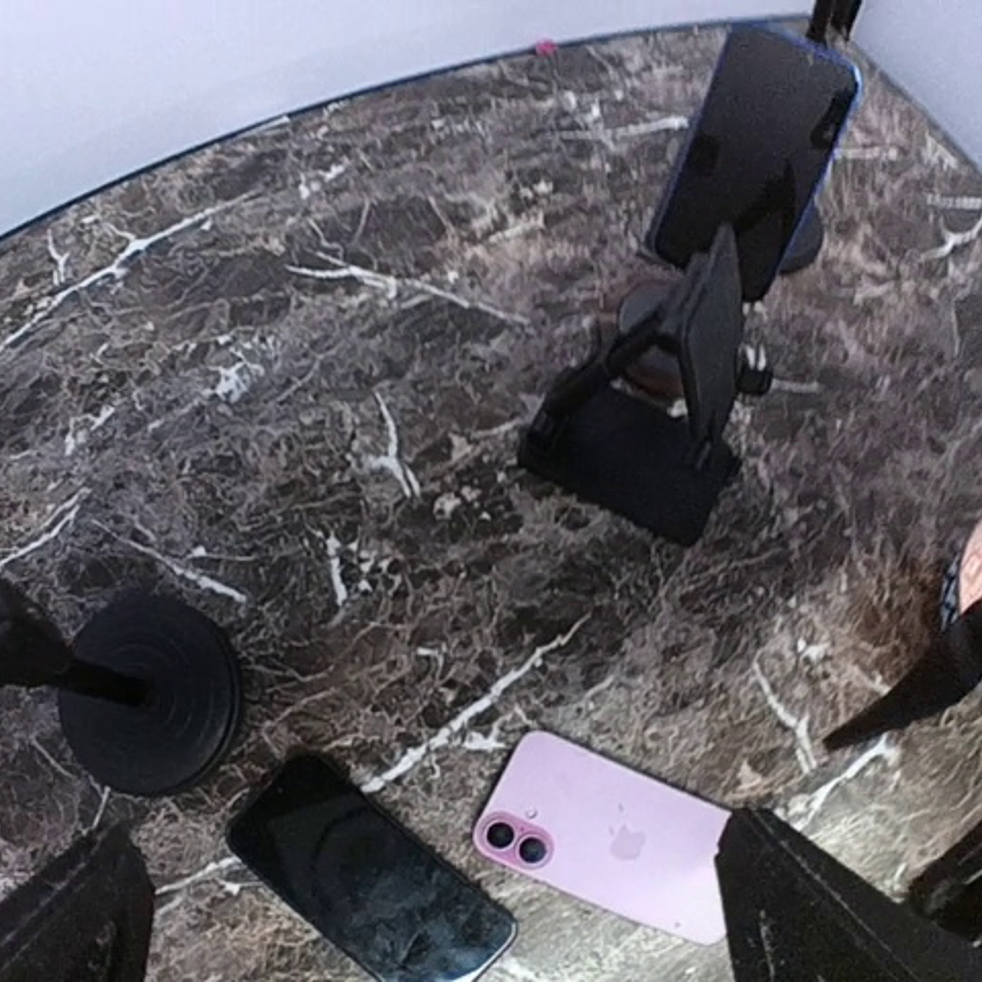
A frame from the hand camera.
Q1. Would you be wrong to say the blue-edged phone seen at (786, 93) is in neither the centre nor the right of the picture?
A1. Yes

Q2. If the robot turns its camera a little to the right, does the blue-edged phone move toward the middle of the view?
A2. Yes

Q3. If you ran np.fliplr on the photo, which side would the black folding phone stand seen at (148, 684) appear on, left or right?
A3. Right

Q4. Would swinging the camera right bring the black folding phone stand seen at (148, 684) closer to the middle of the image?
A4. No

